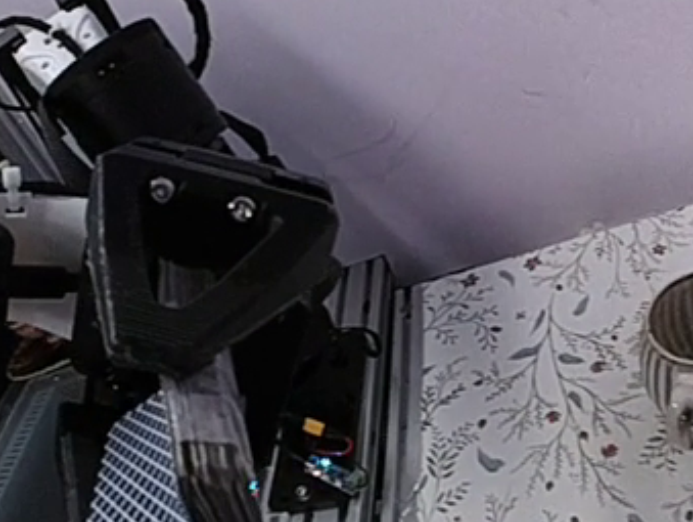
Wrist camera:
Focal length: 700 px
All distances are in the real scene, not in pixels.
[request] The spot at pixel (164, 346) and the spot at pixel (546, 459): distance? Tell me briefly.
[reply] I'd say 0.415 meters.
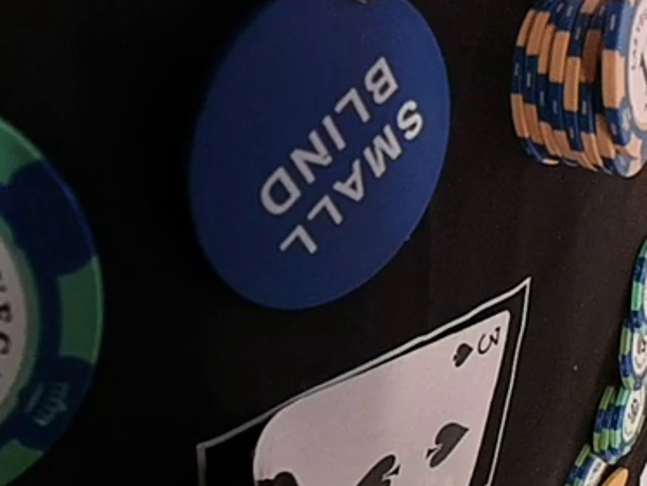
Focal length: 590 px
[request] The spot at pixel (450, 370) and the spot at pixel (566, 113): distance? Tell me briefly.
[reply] I'd say 0.061 meters.
